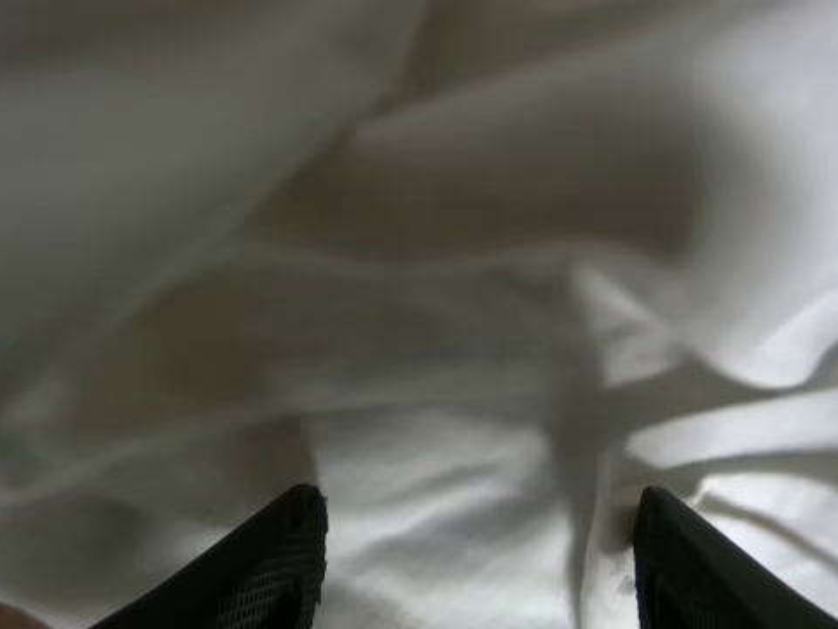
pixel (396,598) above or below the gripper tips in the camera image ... below
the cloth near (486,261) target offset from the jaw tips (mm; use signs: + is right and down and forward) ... [3, -38, 19]
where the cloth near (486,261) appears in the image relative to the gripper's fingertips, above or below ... above
